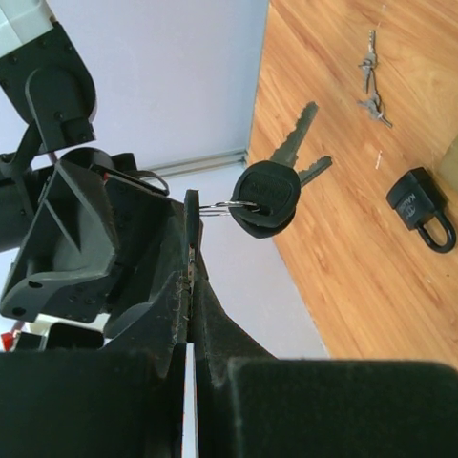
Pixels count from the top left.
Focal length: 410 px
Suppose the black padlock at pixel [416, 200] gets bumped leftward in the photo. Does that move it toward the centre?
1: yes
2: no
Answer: 1
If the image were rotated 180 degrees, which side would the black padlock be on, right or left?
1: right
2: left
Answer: 2
